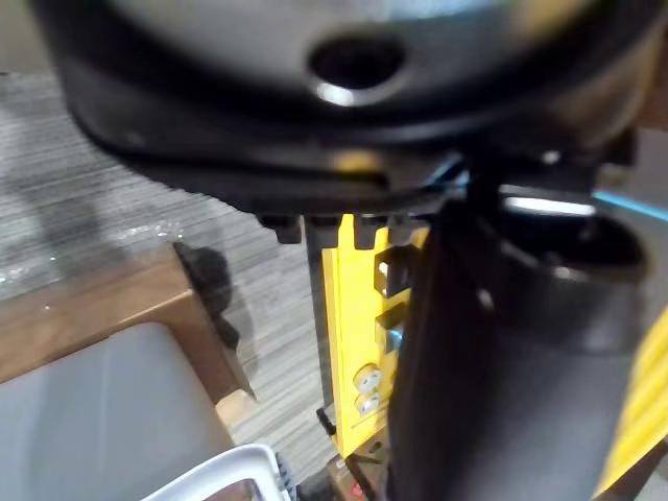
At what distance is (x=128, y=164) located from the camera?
0.06m

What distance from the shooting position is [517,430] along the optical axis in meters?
0.05

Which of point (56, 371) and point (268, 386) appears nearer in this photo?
point (56, 371)

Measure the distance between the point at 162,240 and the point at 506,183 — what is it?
776 mm

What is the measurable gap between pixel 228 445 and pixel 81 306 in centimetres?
38.0

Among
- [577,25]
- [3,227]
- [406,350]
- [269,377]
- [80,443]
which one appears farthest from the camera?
[269,377]

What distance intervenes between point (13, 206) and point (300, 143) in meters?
0.73

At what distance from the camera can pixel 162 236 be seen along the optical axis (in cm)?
68.6

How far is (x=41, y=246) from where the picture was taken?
0.57m

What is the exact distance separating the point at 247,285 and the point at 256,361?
1.201 feet

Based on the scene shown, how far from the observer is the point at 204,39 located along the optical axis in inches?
1.57

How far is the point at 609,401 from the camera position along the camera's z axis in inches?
1.75

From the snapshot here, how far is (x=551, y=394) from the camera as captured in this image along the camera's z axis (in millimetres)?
44

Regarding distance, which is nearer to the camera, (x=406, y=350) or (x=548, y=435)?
(x=548, y=435)

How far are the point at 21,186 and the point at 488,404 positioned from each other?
741mm

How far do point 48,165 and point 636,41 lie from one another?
28.77 inches

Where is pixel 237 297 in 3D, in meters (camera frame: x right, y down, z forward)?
(-0.326, 0.090, 0.915)

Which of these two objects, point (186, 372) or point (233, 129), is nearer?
point (233, 129)

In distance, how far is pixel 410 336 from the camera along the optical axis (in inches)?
2.79

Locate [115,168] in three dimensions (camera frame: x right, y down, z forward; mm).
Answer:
(-428, -181, 571)

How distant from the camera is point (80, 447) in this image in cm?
33.1

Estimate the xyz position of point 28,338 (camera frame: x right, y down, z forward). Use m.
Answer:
(-0.492, 0.109, 0.473)

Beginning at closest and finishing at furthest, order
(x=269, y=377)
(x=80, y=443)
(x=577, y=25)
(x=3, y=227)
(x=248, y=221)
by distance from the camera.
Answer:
(x=577, y=25), (x=80, y=443), (x=3, y=227), (x=248, y=221), (x=269, y=377)
